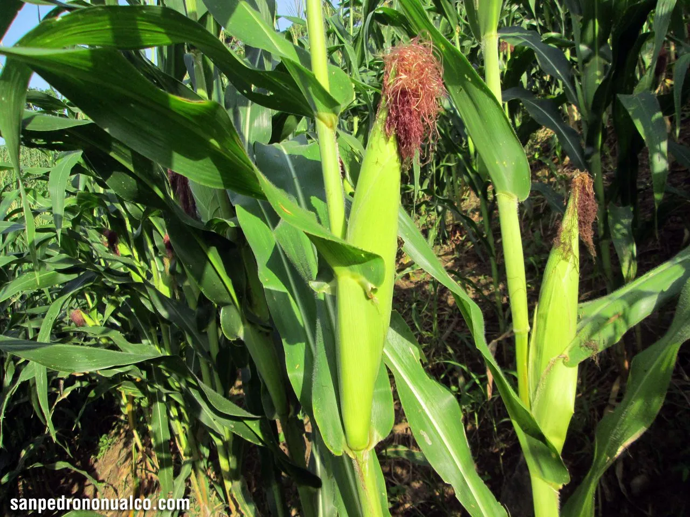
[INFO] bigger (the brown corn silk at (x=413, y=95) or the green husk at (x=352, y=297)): the green husk
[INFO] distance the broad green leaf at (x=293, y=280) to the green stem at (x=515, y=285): 22.9 centimetres
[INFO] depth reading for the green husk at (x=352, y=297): 47.8 centimetres
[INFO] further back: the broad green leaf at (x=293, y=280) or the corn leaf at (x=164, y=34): the broad green leaf
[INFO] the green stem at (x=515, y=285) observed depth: 61.1 centimetres
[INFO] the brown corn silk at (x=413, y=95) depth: 46.3 centimetres
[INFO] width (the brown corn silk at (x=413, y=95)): 4.6 centimetres
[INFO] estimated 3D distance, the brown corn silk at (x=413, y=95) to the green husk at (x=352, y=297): 15.9 centimetres
